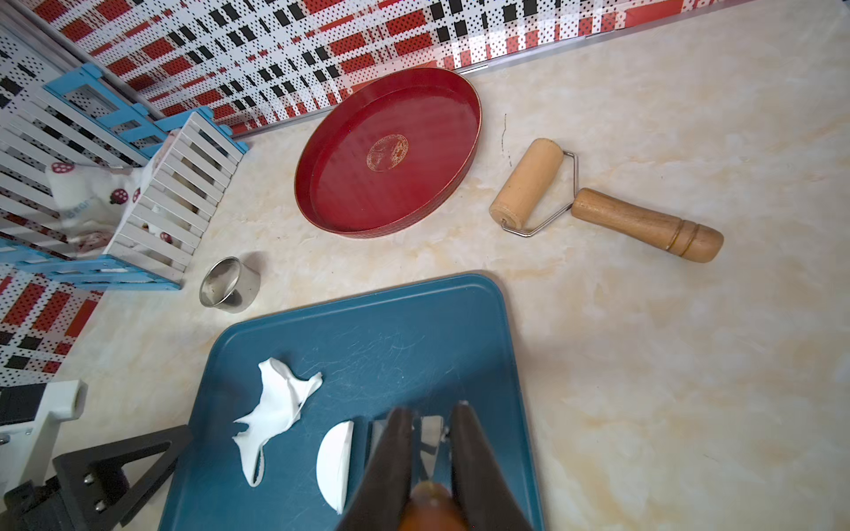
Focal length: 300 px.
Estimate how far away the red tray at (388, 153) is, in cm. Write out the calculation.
True size ~ 29.9 cm
Edges: (305, 216), (475, 92)
Size in the image = sqrt((475 - 305)**2 + (216 - 92)**2) = 210 px
Distance = focal length * true size / size in the image = 300 * 29.9 / 210 = 42.7 cm
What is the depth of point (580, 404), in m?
0.243
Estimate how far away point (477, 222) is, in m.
0.354
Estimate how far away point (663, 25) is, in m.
0.400
